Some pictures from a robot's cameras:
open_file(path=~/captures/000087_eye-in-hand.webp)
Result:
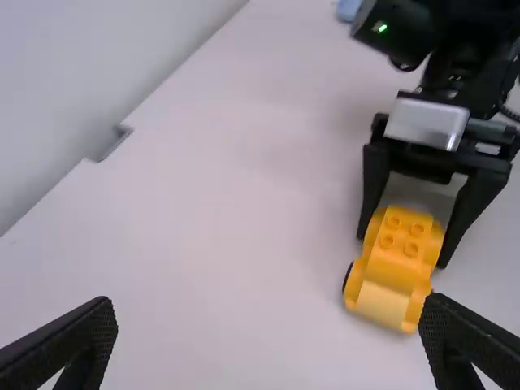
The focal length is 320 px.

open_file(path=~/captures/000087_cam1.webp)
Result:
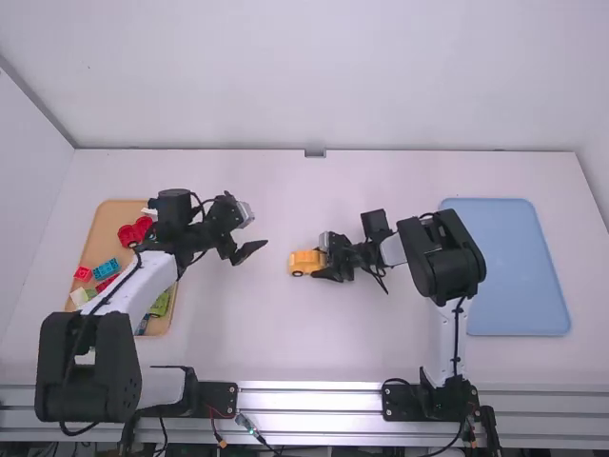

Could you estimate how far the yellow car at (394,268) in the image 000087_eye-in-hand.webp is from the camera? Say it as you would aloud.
Twenty-two centimetres.
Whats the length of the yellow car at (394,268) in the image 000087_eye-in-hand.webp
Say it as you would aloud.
Nine centimetres.
